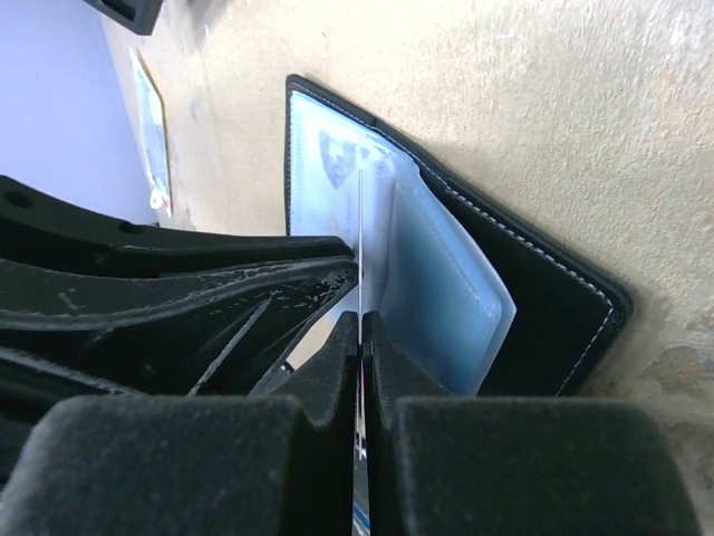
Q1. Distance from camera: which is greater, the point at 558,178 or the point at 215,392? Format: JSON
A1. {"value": "point at 215,392"}

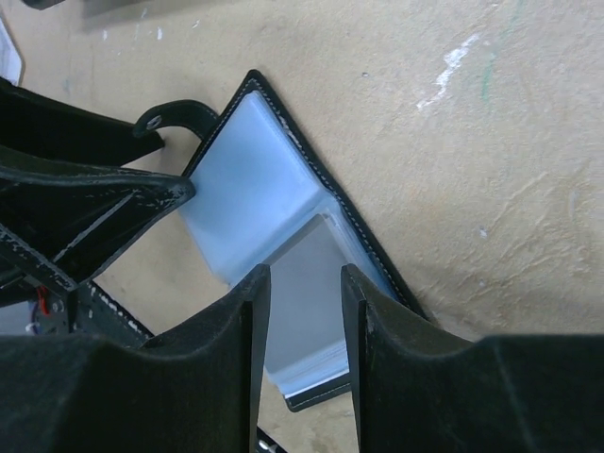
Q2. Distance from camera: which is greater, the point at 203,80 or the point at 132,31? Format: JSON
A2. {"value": "point at 132,31"}

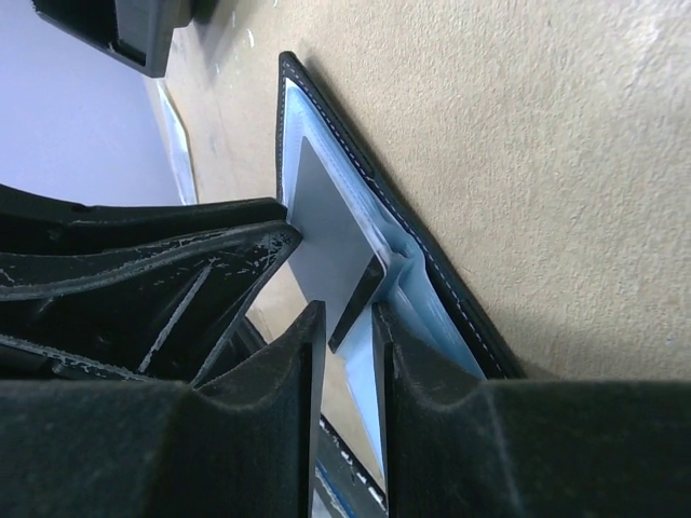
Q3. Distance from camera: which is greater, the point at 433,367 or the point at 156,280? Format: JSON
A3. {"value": "point at 156,280"}

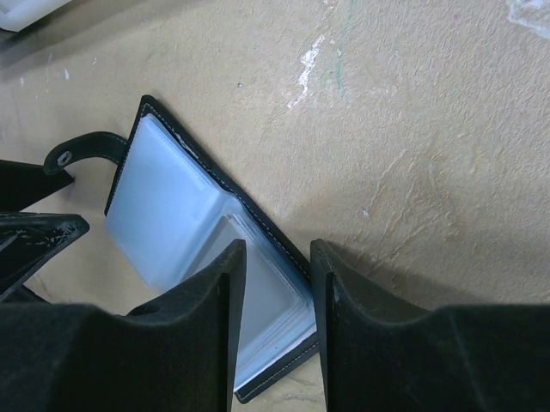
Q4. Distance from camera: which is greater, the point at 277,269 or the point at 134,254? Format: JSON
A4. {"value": "point at 134,254"}

